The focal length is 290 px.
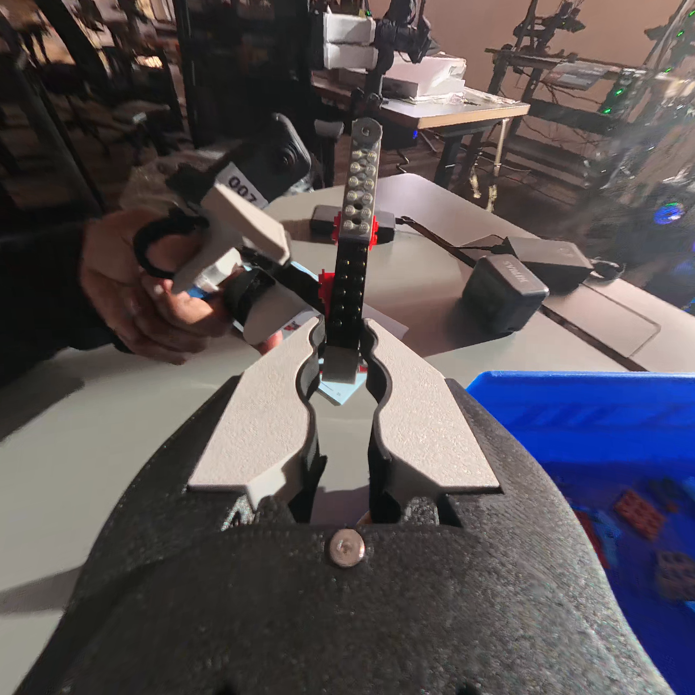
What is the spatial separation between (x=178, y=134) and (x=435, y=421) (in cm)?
420.4

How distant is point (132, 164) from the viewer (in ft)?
8.33

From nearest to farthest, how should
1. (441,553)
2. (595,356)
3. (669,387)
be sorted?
1. (441,553)
2. (669,387)
3. (595,356)

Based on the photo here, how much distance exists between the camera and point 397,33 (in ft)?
3.16

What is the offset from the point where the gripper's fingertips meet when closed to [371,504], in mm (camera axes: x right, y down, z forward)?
(19, 126, 55)

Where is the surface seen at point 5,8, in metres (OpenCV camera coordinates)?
(-4.506, -4.463, 3.843)

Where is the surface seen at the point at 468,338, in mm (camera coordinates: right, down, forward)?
(135, -10, 326)

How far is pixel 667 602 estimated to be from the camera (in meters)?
0.18

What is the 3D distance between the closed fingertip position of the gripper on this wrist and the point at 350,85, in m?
1.57

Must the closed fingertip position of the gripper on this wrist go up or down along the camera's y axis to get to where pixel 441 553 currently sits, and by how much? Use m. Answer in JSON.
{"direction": "down", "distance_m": 0.050}

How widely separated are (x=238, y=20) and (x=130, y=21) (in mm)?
2956

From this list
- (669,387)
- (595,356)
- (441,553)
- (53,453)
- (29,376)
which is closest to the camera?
(441,553)

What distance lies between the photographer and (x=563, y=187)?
300.7 cm

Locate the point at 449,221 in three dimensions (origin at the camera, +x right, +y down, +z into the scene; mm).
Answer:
(178, -221, 511)

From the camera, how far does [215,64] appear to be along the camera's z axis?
1.03 meters

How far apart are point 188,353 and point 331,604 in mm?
221

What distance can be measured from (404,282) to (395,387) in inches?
12.45

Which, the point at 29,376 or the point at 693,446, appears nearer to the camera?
the point at 693,446

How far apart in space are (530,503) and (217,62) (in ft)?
4.93

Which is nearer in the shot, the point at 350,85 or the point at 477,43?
the point at 350,85

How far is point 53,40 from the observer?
2658 mm

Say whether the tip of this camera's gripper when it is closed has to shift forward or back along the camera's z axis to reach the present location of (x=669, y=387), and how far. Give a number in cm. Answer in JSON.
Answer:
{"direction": "forward", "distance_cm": 2.3}

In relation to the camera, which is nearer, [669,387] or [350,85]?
[669,387]

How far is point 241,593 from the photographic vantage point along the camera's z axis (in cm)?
4.5

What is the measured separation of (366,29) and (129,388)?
1261mm

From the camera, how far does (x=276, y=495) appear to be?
0.07 m

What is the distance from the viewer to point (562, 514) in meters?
0.06
